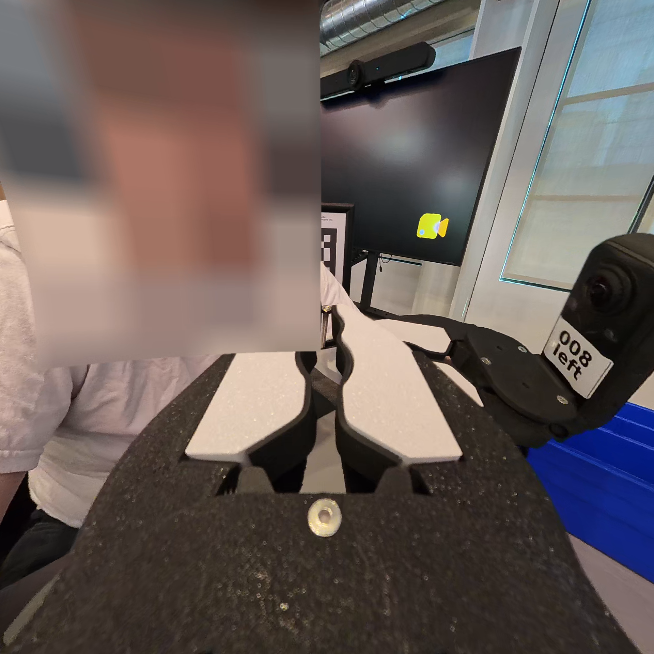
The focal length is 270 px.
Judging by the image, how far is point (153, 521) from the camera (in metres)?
0.051

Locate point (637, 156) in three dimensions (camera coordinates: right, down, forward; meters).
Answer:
(2.151, -1.183, 1.903)

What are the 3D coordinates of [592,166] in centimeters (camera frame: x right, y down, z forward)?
(198.4, -120.3, 205.1)

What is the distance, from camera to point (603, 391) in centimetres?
14.3

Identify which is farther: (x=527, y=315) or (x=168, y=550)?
(x=527, y=315)

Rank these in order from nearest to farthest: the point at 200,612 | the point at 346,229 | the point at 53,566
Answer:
the point at 200,612
the point at 53,566
the point at 346,229

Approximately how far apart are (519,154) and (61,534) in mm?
3212

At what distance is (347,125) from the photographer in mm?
1798

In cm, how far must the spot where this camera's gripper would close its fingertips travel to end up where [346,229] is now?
72.4

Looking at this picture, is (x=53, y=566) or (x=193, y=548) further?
(x=53, y=566)

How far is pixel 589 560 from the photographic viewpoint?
283 mm

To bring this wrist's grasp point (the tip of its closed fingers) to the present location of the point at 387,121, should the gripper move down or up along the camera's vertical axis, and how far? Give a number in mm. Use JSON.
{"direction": "up", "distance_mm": 1210}

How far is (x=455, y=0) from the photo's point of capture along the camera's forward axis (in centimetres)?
234.4

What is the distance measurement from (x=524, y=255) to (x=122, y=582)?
3.026m

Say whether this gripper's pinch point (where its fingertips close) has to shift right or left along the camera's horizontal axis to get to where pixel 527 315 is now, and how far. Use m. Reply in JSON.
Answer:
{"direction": "right", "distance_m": 1.770}

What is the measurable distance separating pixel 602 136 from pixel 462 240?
1.626 m

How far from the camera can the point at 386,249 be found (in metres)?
1.805

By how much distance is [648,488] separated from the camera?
0.826 ft

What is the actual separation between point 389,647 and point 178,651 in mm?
27

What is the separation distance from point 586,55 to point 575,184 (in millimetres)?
866

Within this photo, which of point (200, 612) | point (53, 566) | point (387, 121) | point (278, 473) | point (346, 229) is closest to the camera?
point (200, 612)

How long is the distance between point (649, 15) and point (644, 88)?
42.4cm

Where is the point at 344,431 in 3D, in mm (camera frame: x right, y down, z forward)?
(4, 26, 70)

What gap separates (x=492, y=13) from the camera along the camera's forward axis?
2019 mm

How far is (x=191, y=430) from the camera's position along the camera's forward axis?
6.7cm

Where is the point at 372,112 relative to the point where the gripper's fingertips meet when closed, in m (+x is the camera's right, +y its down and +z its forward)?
(0.277, -1.302, 1.536)

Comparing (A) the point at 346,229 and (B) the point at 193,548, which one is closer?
(B) the point at 193,548
